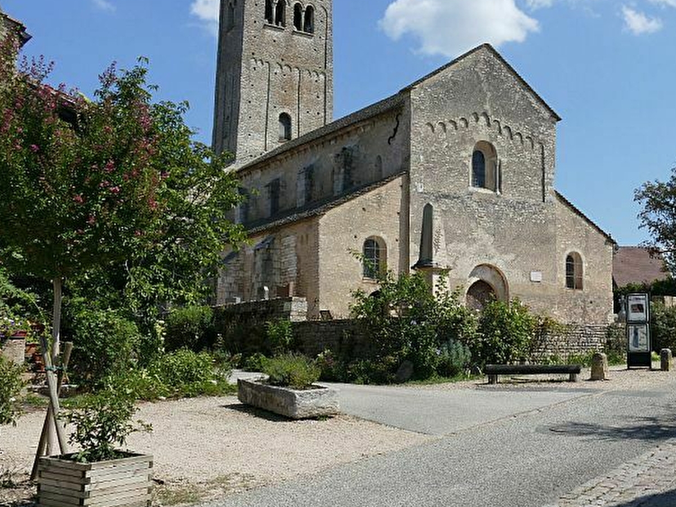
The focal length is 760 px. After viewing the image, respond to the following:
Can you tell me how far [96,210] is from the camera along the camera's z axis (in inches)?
295

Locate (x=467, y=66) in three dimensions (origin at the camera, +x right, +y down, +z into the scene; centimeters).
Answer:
(523, -759, 3072)

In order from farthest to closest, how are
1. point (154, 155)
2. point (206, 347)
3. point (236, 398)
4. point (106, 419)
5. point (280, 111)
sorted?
point (280, 111) > point (206, 347) > point (236, 398) > point (154, 155) > point (106, 419)

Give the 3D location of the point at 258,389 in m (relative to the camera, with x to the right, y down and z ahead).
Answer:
(-1.35, 2.31, 12.88)

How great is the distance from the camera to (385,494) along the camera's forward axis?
734 cm

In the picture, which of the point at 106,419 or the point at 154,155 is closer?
the point at 106,419

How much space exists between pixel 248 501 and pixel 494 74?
27.1m

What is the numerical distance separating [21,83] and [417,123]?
22161 mm

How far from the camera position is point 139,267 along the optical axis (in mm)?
17298

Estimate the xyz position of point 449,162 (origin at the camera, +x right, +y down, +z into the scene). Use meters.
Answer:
(4.37, -3.58, 29.83)

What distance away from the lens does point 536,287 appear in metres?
30.7

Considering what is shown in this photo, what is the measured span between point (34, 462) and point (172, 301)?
10.8 meters

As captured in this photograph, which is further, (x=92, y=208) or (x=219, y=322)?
(x=219, y=322)

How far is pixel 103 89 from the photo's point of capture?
9.24m

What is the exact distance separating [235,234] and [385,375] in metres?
5.38

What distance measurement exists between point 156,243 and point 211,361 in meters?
5.08

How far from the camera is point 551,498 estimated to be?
7.08 metres

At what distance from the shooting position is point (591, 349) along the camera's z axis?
72.3 ft

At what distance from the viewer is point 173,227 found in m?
18.1

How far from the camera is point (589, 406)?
13.0 metres

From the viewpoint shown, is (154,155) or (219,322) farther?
(219,322)

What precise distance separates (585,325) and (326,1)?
120 feet

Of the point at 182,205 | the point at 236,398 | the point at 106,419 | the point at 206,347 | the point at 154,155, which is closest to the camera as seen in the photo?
the point at 106,419
